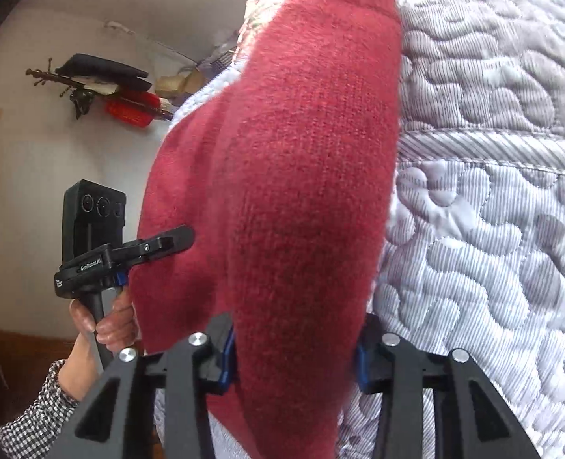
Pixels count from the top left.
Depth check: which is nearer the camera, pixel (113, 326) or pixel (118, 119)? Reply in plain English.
The closer one is pixel (113, 326).
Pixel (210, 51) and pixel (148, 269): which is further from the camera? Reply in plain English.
Looks like pixel (210, 51).
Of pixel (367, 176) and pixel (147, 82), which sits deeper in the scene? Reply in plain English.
Pixel (147, 82) is the more distant one.
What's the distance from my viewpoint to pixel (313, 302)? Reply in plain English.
About 2.8 inches from the camera.
